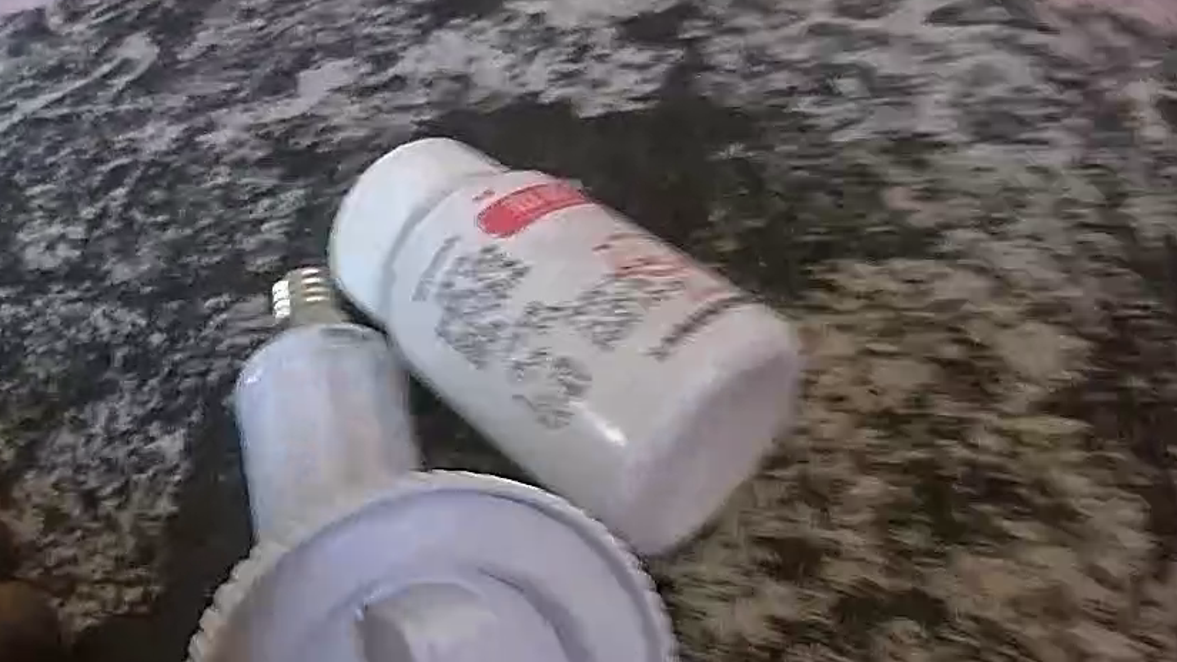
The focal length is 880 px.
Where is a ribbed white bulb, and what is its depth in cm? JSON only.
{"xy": [327, 427], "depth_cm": 12.5}
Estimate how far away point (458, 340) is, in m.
0.130
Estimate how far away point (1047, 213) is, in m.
0.183
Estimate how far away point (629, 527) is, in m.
0.121
